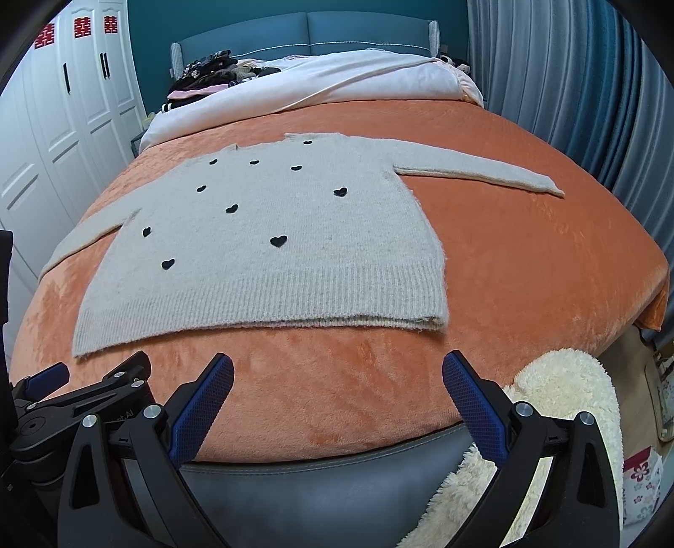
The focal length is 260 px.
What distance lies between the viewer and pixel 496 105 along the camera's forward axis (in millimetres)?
1360

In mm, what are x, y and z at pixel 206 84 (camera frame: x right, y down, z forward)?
(-679, -1031, 913)

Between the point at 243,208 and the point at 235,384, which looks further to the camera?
the point at 243,208

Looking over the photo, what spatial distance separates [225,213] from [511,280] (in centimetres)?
41.6

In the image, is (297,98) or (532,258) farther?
(297,98)

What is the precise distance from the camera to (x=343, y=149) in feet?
1.638

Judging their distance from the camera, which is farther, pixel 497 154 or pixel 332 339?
pixel 497 154

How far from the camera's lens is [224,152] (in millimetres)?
554

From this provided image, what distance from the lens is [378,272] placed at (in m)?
0.271

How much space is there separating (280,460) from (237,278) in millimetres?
195

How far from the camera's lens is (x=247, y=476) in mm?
164

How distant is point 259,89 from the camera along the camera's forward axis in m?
0.818

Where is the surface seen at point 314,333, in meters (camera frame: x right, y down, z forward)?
(-0.022, 0.045, 0.239)

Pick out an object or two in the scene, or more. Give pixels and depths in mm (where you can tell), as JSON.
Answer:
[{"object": "small grey knitted sweater", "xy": [270, 257], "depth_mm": 298}, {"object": "orange bedspread", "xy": [518, 269], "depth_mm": 284}, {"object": "fluffy cream rug", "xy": [560, 405]}, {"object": "white duvet", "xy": [337, 84], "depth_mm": 899}]

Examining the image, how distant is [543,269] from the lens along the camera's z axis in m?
0.285

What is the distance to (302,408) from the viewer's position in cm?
20.1

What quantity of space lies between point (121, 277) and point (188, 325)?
0.184 meters

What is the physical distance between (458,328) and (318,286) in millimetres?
149
